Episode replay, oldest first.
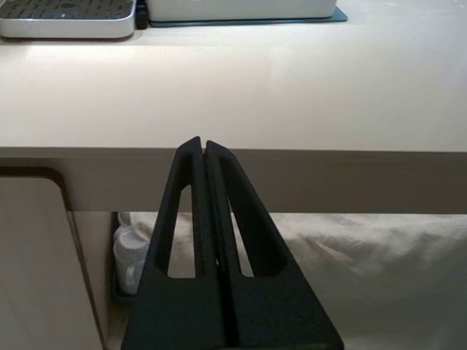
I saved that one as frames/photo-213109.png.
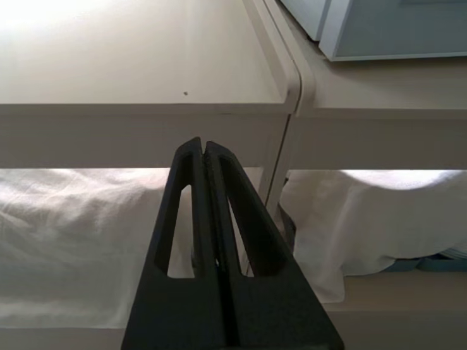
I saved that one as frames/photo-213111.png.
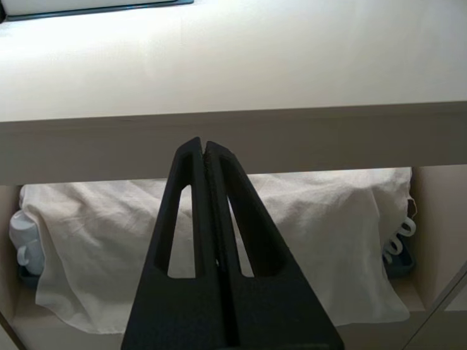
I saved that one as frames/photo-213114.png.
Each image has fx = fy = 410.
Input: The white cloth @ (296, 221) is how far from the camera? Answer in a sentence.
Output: I'd say 764 millimetres.
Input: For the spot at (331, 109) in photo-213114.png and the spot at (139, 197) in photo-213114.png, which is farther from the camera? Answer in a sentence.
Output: The spot at (139, 197) in photo-213114.png lies farther out.
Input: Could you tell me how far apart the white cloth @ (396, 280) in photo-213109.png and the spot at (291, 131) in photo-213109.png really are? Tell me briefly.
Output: Best guess: 467 millimetres.
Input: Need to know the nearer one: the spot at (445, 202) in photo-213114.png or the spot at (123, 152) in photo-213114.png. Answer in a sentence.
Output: That would be the spot at (123, 152) in photo-213114.png.
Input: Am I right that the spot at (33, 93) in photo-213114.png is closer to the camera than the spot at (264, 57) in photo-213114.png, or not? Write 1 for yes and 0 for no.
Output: 1
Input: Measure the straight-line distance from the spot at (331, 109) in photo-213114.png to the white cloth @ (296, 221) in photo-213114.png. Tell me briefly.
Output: About 345 millimetres.
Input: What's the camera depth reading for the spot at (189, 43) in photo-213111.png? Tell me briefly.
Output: Close to 534 millimetres.
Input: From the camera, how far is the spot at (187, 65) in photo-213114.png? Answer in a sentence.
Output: The spot at (187, 65) in photo-213114.png sits about 503 millimetres away.
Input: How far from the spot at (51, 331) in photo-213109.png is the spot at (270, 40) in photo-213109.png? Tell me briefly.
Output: ~556 millimetres
